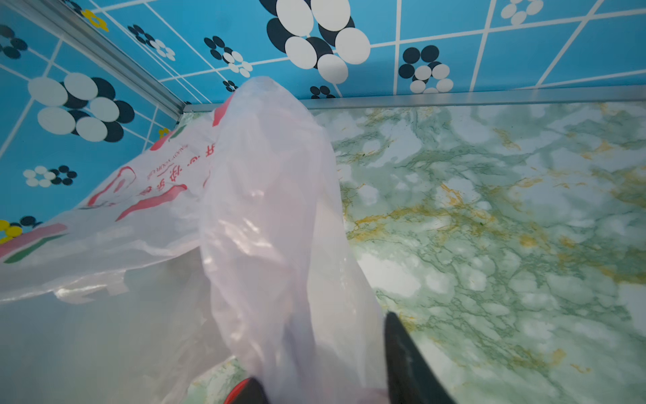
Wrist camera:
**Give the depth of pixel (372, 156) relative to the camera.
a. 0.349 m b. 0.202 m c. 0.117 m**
a

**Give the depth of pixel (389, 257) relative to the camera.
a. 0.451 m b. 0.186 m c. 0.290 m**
c

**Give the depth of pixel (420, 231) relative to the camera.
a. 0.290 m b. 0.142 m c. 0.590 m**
a

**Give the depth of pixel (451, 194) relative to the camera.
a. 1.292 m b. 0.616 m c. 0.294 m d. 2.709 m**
c

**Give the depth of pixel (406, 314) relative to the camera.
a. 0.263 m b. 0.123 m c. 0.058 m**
a

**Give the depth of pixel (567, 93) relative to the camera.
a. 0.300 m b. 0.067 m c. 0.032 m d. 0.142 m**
a

